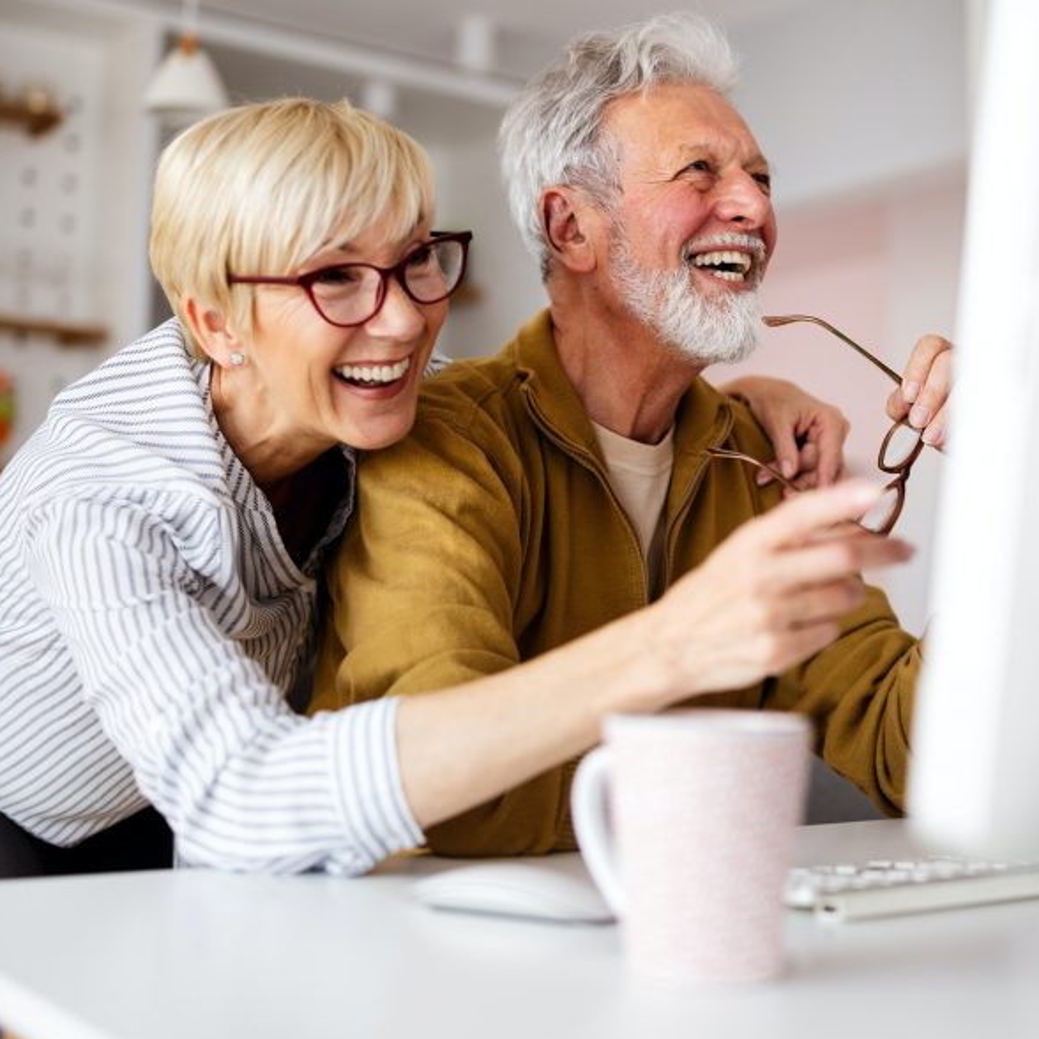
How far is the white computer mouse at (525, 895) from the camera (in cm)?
78.1
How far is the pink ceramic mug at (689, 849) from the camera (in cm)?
66.3
